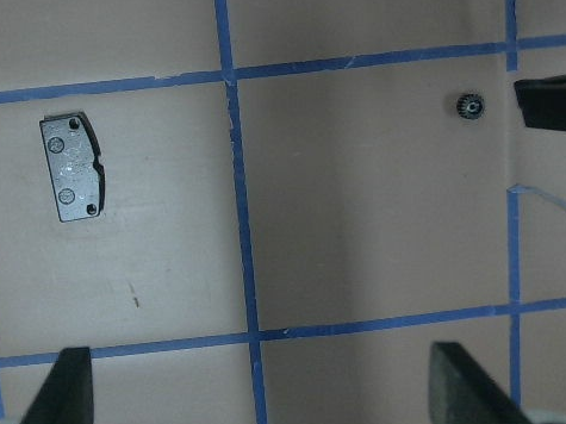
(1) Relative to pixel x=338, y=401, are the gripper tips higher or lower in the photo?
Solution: higher
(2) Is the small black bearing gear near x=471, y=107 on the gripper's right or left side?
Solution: right
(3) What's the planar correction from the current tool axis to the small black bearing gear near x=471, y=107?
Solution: right 207 mm, up 67 mm
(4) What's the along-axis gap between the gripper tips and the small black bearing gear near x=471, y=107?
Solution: about 319 mm
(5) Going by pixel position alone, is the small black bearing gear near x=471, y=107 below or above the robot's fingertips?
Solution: above
